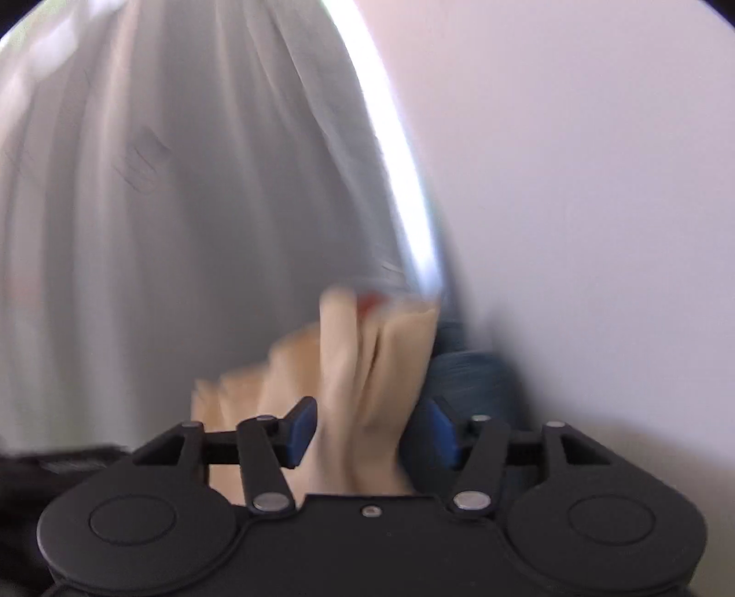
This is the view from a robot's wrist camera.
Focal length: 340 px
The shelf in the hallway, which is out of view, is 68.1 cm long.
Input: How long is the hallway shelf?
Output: The hallway shelf is 68.1 cm long.
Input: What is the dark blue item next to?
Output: The dark blue item is next to a tan, folded item that looks like cloth or a paper bag.
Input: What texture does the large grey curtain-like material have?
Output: It has long, soft folds running down it.
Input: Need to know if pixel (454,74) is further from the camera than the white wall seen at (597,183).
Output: Yes.
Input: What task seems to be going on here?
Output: Possibly reaching toward a tan item
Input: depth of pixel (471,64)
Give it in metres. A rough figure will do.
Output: 0.11
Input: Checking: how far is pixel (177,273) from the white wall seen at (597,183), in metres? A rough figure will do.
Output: 0.32
